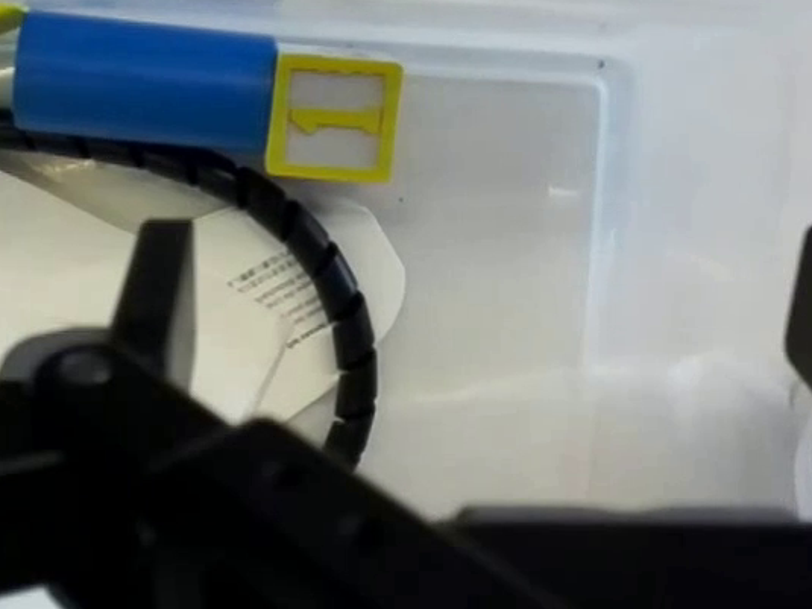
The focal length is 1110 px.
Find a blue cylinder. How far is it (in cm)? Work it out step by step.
Position in the image: (141, 82)
Opposite edges: (16, 69), (271, 97)
Size in the image = sqrt((271 - 16)**2 + (97 - 69)**2) = 257 px
Actual size ~ 5.9 cm
Depth = focal length * actual size / size in the image = 1110 * 5.9 / 257 = 25.5 cm
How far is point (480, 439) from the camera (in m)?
0.309
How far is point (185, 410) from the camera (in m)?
0.107
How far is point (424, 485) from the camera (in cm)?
31.0
